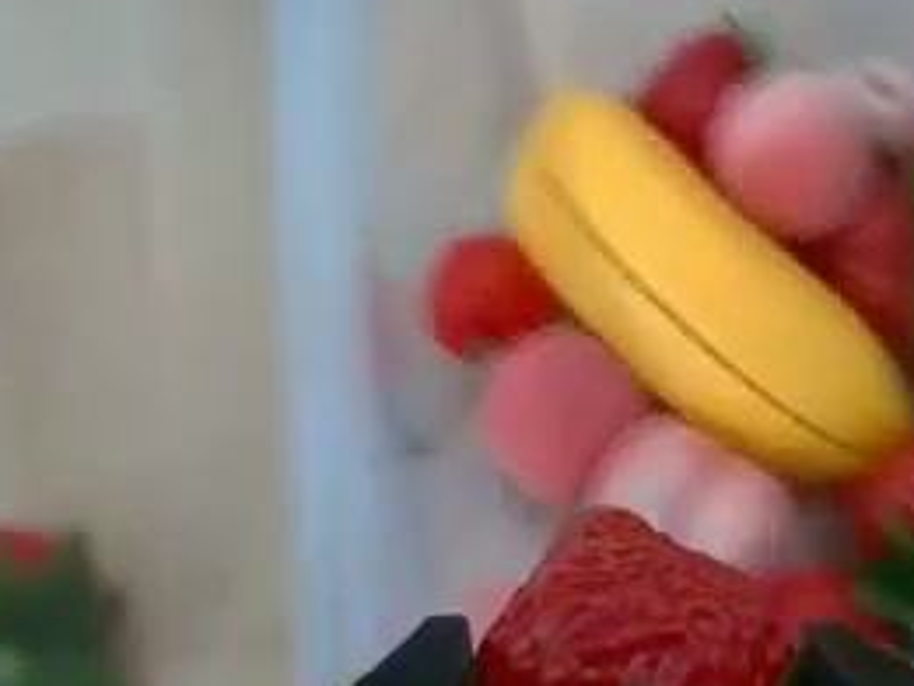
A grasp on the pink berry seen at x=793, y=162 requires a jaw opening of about 1.0 inches.
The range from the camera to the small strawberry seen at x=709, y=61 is 8.3 inches.
